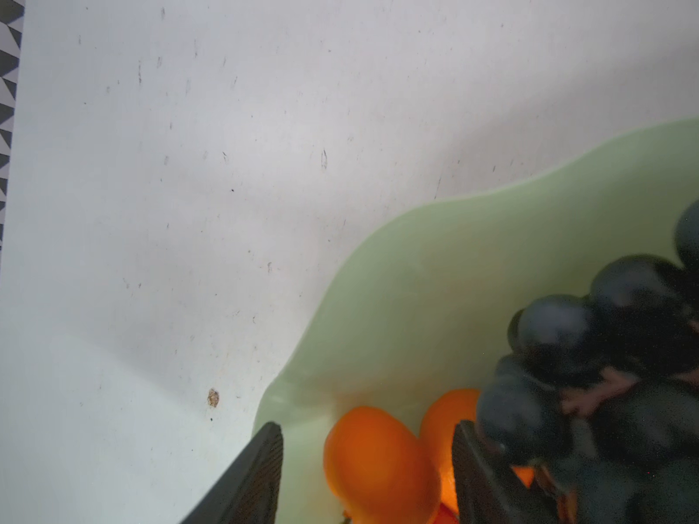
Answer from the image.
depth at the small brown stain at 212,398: 18.5 cm.
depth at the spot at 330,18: 16.0 cm.
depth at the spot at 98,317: 23.1 cm.
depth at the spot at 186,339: 19.4 cm.
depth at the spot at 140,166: 21.7 cm.
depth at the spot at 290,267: 16.5 cm.
